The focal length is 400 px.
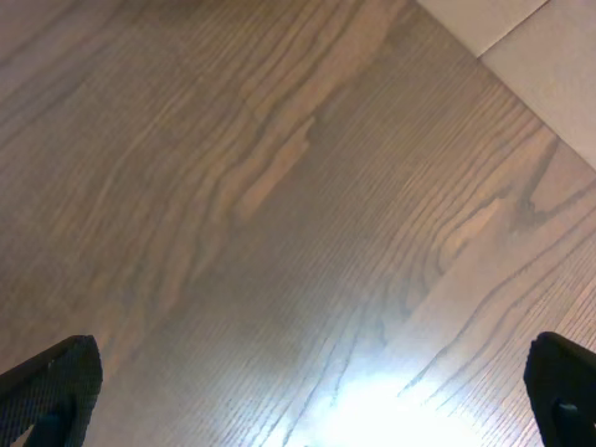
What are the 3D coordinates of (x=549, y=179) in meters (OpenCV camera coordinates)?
(0.257, -0.045, 0.398)

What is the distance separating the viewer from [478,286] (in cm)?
39.4

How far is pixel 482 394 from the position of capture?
0.39m

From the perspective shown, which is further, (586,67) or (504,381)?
(504,381)

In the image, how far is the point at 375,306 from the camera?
387 millimetres

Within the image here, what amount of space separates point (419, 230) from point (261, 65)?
219 mm

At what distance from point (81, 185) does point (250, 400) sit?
251 mm

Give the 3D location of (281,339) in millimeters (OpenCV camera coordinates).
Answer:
(-15, 109, 381)

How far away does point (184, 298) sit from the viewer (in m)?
0.38

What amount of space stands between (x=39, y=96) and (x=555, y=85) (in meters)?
0.47

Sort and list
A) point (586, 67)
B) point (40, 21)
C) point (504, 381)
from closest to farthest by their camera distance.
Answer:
point (586, 67), point (40, 21), point (504, 381)

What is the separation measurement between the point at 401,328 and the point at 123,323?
0.26 meters

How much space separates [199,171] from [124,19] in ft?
0.51

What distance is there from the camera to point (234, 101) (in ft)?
1.24

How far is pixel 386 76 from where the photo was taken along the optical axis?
0.39 metres

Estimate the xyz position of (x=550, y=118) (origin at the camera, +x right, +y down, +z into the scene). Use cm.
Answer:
(25.1, -10.4, 38.7)

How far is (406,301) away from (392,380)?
0.257 ft

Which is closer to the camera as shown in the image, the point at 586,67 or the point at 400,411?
the point at 586,67

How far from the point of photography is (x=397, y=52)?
388mm

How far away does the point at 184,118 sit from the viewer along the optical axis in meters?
0.38

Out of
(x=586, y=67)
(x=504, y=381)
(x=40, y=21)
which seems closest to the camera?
(x=586, y=67)

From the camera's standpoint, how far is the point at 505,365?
39.5 cm
